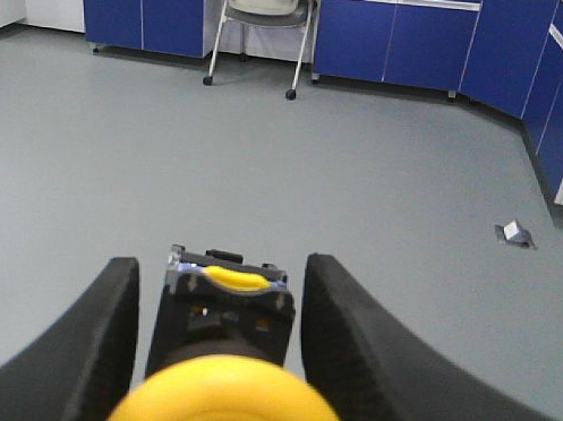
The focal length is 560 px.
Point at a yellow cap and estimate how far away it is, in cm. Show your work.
Pixel: (211, 402)
Edge pixels: (122, 401), (324, 401)
Apparent span = 324 - 122 = 202 px
Real span: about 2.5 cm
Distance = focal length * real span / apparent span = 560 * 2.5 / 202 = 6.9 cm
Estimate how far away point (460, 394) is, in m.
0.071
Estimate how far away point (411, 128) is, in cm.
274.7
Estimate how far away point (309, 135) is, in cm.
262.6
